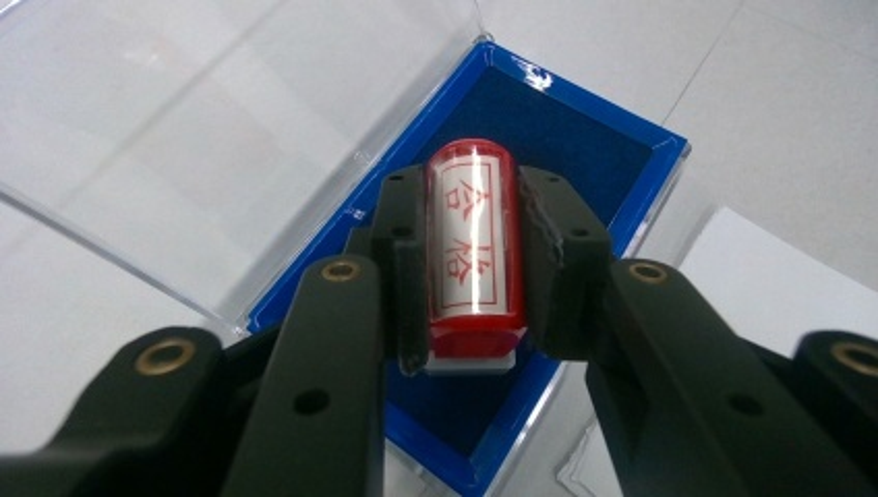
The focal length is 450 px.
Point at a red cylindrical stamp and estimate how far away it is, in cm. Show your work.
Pixel: (473, 245)
Endpoints: (469, 139), (479, 356)
Apparent size = √((479 − 469)² + (356 − 139)²) = 217 px
Real size ≈ 5.2 cm
Depth = focal length × real size / apparent size = 450 × 5.2 / 217 = 10.8 cm
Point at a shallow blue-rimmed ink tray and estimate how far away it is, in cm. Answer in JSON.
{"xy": [504, 102], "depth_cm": 16.1}
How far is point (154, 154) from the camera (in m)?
0.172
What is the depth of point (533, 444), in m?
0.132
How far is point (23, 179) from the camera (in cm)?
17.0
